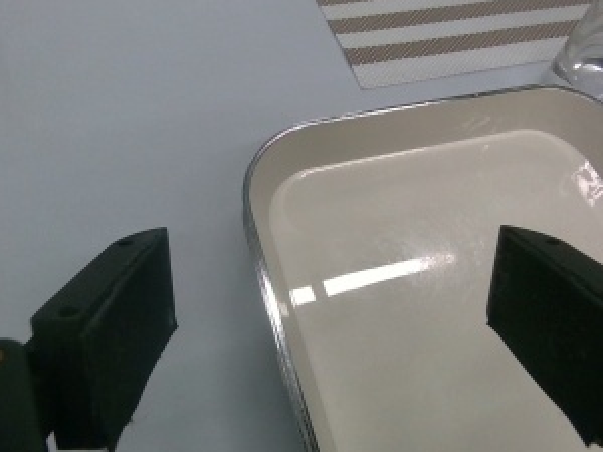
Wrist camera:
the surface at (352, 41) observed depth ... 21.7cm
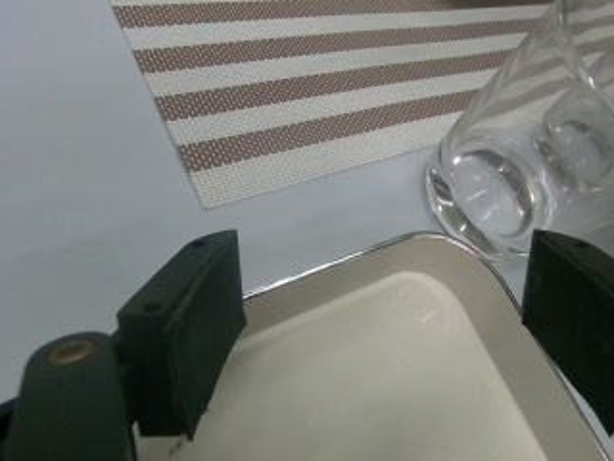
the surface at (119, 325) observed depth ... 6.6cm
